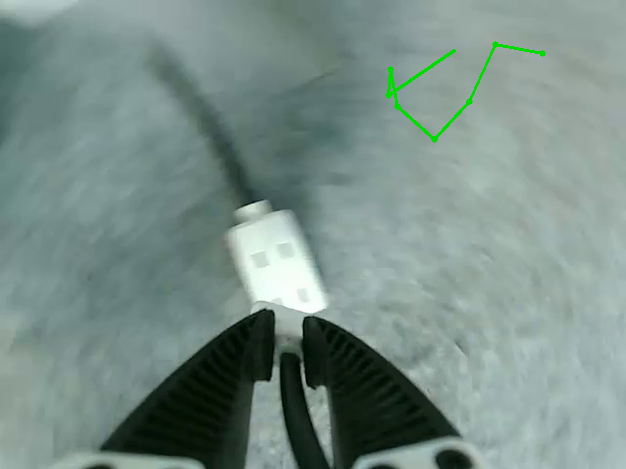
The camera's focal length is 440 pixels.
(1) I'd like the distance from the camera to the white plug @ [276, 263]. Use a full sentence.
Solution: From where the picture was taken, the white plug @ [276, 263] is about 7.9 inches away.
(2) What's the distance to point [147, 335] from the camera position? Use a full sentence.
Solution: The distance from the camera to point [147, 335] comes out to 7.9 inches.
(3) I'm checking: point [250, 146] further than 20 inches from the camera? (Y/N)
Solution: N
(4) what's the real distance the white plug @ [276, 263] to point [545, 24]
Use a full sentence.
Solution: The segment joining the white plug @ [276, 263] and point [545, 24] has a length of 8.5 inches.
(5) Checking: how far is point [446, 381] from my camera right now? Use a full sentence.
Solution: Point [446, 381] has a depth from the camera of 9.5 inches.
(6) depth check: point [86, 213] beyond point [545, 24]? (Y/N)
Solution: N
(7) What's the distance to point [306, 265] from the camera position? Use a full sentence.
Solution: The z-distance from the camera to point [306, 265] is 8.1 inches.
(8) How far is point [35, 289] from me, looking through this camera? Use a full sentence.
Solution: Along the camera's viewing axis, point [35, 289] is 7.5 inches out.
